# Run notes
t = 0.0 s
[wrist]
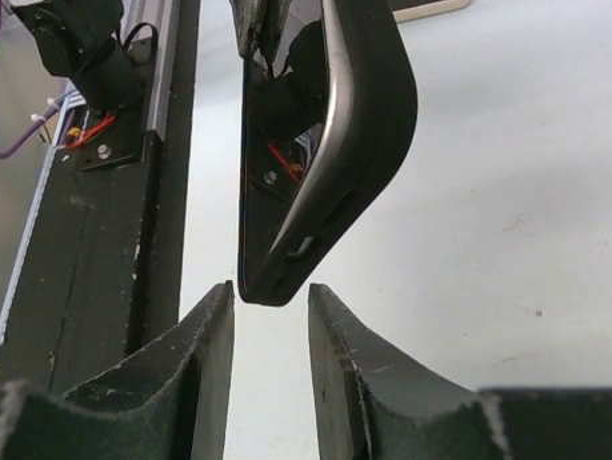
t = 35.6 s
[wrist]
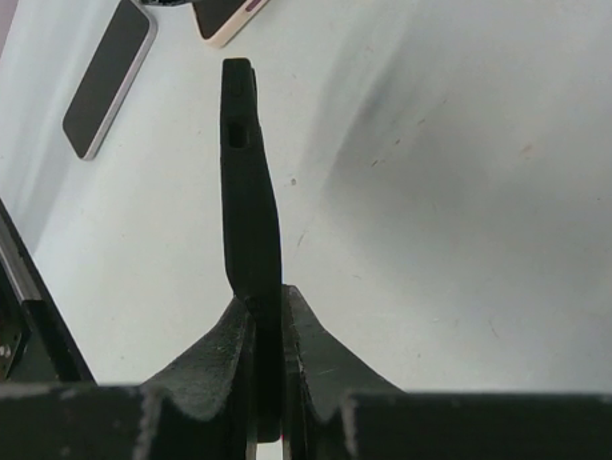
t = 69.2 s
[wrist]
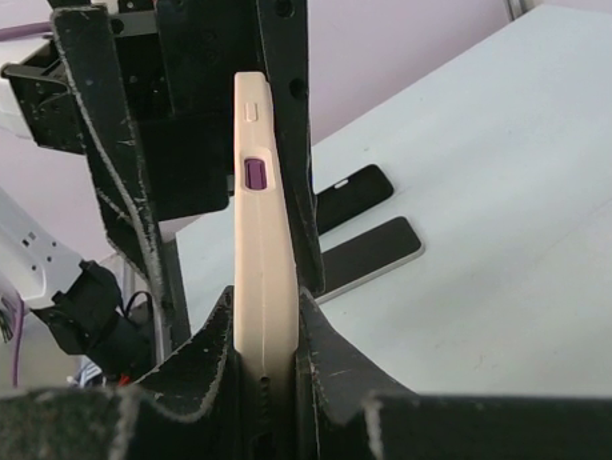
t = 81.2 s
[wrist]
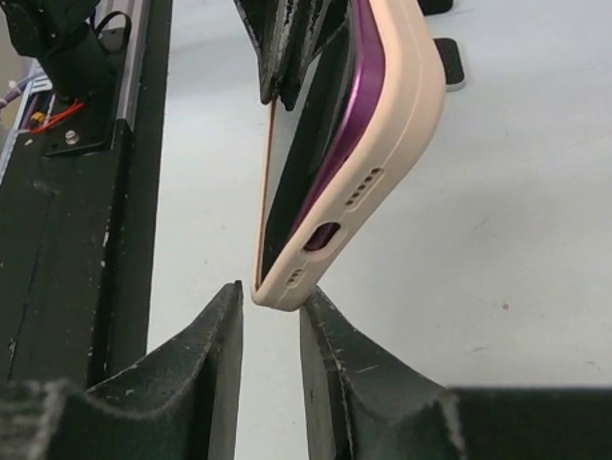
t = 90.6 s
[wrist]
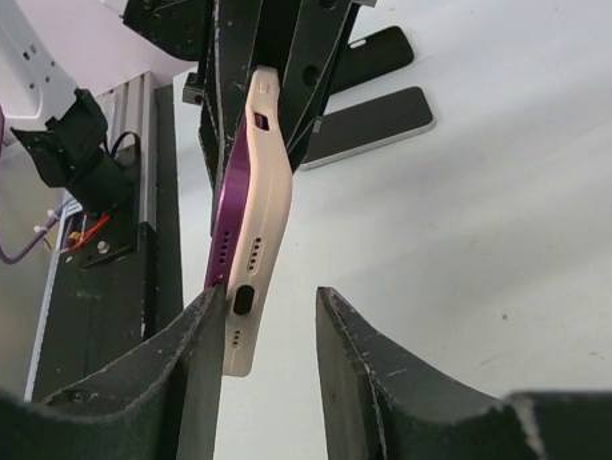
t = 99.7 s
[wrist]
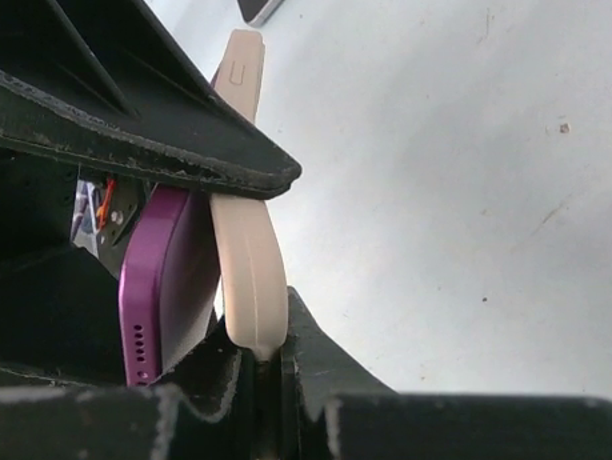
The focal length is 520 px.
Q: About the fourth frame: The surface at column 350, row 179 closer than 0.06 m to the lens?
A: nope
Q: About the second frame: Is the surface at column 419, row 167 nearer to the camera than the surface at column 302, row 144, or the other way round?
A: The surface at column 419, row 167, I think.
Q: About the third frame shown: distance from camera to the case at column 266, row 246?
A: It's about 0.109 m away.
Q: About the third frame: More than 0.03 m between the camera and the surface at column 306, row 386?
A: yep
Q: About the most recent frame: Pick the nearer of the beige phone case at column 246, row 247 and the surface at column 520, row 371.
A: The closer one is the beige phone case at column 246, row 247.
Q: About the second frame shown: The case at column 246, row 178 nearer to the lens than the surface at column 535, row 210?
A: yep
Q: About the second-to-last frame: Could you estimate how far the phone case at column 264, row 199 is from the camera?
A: The depth is 0.139 m.
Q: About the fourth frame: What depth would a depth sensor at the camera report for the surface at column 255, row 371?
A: It's 0.344 m away.
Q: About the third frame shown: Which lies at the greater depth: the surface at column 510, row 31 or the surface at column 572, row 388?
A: That would be the surface at column 510, row 31.
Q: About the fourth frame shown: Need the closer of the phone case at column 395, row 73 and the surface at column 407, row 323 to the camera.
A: The nearer one is the phone case at column 395, row 73.
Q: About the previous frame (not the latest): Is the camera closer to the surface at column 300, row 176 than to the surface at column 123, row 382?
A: nope
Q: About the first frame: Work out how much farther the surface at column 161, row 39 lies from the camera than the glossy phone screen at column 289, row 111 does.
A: Roughly 0.458 m farther from the camera.
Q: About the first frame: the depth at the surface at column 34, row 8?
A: Approximately 0.435 m.
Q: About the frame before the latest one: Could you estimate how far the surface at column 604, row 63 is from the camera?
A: I'd say 0.497 m.
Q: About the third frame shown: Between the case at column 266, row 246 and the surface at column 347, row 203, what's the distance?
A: Estimated: 0.571 m.
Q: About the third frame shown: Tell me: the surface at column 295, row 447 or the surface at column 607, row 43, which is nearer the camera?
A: the surface at column 295, row 447
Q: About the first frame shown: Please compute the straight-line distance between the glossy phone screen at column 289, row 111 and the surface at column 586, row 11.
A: ~0.435 m
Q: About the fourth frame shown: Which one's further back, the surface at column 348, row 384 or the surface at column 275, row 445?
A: It's the surface at column 275, row 445.
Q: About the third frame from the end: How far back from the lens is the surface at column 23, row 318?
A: Approximately 0.385 m.
